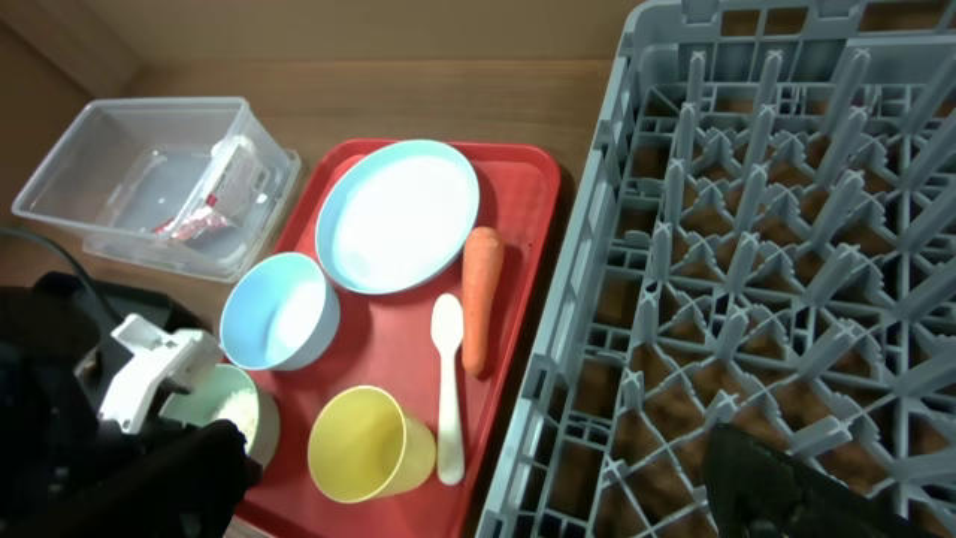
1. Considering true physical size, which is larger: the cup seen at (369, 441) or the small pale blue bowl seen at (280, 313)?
the small pale blue bowl
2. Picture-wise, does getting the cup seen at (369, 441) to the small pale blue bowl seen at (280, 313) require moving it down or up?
up
